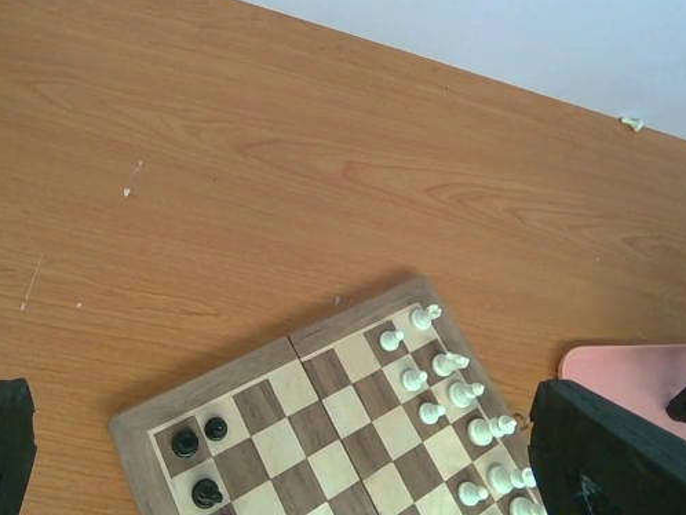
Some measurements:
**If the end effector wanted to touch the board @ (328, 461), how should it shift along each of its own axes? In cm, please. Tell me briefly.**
Go 3.3 cm right, 24.4 cm down and 20.1 cm forward.

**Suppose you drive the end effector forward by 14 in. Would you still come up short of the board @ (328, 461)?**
no

